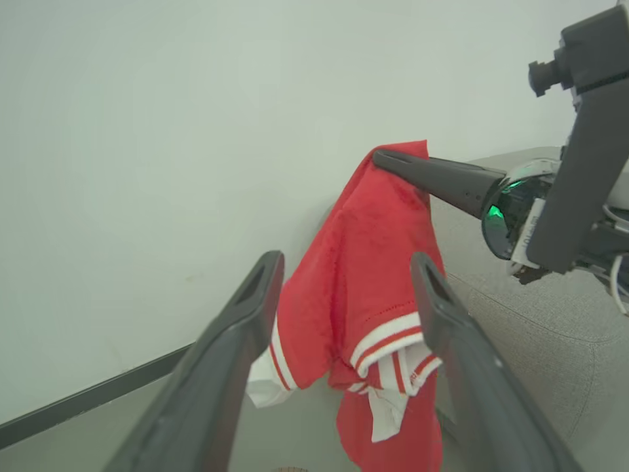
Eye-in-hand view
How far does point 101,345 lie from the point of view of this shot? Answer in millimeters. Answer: 593 mm
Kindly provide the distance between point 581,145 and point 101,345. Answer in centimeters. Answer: 72.5 cm
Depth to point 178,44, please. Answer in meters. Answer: 0.477 m
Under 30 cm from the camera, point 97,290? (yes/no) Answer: No
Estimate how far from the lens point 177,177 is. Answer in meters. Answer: 0.552 m
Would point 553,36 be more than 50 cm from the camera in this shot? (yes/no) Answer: Yes
